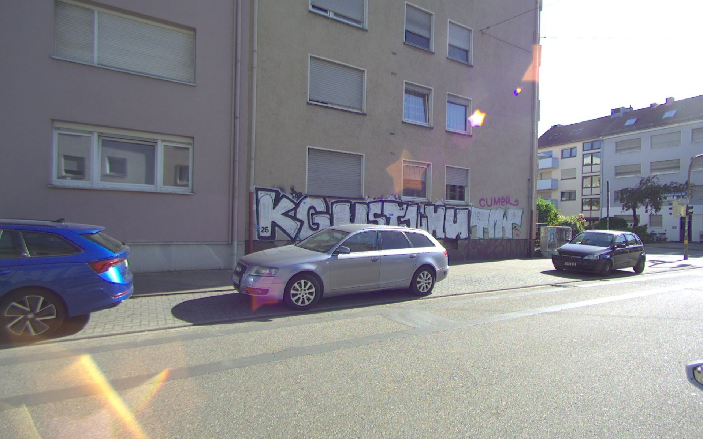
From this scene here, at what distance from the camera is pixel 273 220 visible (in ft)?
34.6

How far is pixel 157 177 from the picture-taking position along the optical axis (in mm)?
9258

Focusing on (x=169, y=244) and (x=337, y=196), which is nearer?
(x=169, y=244)

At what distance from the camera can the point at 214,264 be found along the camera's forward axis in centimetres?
983

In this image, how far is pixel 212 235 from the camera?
9.74 meters

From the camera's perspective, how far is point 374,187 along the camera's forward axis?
12.4 metres

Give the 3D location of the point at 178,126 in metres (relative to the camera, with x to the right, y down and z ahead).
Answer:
(-4.52, -2.38, 9.28)

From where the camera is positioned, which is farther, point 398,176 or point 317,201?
point 398,176

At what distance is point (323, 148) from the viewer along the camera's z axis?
37.7 ft

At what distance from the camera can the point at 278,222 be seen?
10742 millimetres

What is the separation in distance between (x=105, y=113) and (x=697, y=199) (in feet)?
162

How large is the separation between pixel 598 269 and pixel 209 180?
40.3 ft

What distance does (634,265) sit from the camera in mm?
12947

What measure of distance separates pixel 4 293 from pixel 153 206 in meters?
4.69

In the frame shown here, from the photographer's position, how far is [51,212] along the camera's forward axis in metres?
8.03

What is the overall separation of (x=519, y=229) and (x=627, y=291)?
8258 millimetres

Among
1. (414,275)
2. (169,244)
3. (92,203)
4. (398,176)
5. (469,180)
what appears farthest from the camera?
(398,176)

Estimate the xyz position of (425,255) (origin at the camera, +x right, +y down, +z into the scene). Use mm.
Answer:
(1555, 694, 7849)

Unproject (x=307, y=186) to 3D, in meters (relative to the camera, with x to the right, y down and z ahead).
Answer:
(-1.48, -1.06, 11.29)

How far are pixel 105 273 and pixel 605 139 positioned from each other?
5256 centimetres

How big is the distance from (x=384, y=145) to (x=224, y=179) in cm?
559

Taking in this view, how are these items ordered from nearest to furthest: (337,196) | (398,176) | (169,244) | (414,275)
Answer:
(414,275), (169,244), (337,196), (398,176)

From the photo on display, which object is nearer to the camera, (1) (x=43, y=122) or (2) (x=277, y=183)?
(1) (x=43, y=122)
